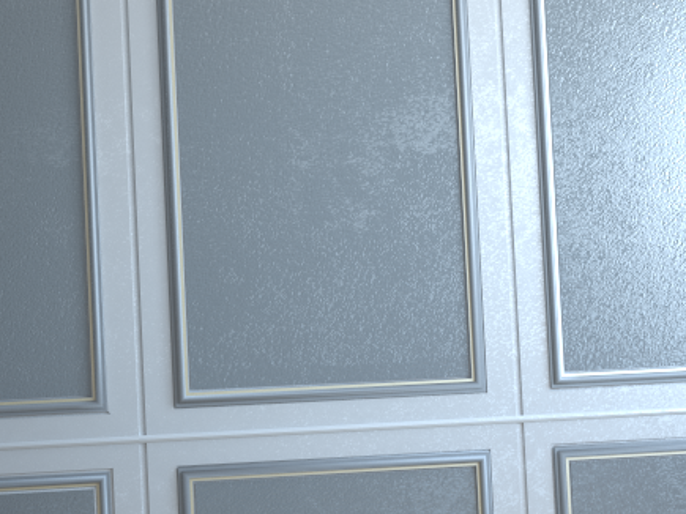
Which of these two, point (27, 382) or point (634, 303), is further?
point (634, 303)

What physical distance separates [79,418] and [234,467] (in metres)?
0.43

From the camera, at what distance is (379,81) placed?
3.84 m

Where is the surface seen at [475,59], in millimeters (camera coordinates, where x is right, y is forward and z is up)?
(363, 3881, 545)

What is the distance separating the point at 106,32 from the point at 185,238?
597 millimetres

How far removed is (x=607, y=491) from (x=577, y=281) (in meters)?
0.58

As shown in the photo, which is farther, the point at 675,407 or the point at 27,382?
the point at 675,407

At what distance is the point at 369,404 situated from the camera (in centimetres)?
380

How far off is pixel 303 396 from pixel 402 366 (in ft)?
0.93

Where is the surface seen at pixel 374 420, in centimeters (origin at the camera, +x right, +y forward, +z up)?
(8, 380, -44)

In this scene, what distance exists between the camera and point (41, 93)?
371 centimetres

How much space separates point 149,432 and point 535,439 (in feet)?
3.45

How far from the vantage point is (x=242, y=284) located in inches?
148

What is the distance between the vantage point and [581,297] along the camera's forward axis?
3893 mm

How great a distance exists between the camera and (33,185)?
12.1 ft

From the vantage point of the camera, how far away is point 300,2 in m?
3.82

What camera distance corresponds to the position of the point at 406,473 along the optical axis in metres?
3.81

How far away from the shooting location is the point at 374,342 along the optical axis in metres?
3.81

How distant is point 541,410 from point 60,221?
1404 mm

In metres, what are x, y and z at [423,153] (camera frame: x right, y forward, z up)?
(0.22, 3.85, 0.28)
